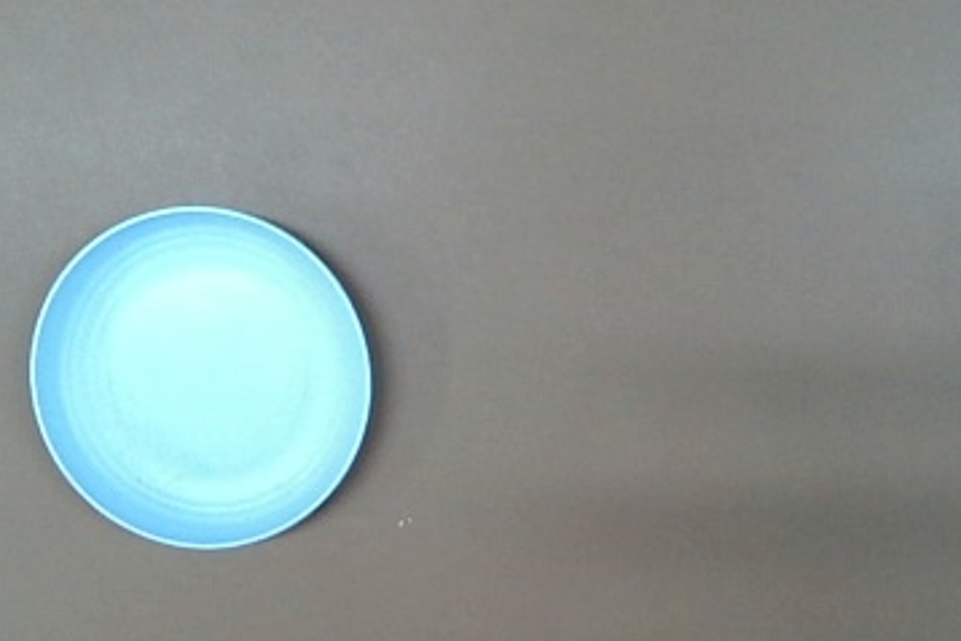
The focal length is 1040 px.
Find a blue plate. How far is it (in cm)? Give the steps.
Pixel: (199, 352)
Edges: (199, 207), (199, 545)
Size in pixels = 545 - 207 = 338 px
Actual size ≈ 19.7 cm
Depth = focal length · actual size / size in pixels = 1040 · 19.7 / 338 = 60.6 cm
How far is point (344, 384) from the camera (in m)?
0.606
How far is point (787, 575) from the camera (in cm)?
62.5
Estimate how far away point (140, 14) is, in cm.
59.5
